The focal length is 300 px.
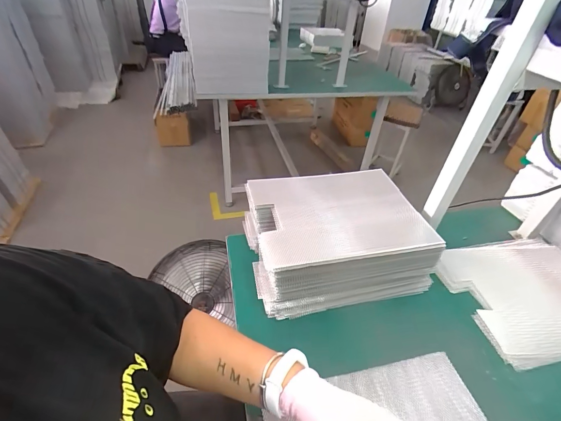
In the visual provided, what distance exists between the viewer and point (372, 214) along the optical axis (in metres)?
0.626

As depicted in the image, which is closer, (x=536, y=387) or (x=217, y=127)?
(x=536, y=387)

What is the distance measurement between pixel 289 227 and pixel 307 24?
2468 millimetres

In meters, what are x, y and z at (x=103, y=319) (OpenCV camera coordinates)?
(-0.157, 0.097, 0.270)

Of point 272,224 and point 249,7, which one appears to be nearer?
point 272,224

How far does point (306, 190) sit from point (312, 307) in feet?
0.784

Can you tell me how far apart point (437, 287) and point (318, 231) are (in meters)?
0.287

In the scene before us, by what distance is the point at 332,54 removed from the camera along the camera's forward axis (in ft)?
6.511

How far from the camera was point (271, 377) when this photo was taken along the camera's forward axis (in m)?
0.335

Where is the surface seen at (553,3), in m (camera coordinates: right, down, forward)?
(0.360, -0.273, 0.399)

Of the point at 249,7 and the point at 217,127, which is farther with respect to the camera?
the point at 217,127

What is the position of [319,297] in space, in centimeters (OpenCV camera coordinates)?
(7.4, 16.2, 56.6)

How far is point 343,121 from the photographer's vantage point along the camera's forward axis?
269.0 cm

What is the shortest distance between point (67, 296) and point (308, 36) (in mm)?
2435

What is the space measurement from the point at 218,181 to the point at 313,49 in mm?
1100

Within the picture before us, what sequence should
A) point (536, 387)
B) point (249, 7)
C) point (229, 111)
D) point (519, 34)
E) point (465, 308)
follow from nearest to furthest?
1. point (519, 34)
2. point (536, 387)
3. point (465, 308)
4. point (249, 7)
5. point (229, 111)

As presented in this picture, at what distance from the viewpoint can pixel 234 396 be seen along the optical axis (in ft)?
1.195

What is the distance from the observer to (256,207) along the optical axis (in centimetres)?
61.9

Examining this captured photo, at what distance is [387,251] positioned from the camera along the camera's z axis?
1.777 feet

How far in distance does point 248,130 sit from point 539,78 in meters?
2.267

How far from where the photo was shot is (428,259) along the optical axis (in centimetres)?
58.2

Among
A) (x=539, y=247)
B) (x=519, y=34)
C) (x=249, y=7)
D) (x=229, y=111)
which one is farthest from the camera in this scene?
(x=229, y=111)

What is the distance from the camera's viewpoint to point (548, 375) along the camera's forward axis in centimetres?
51.3
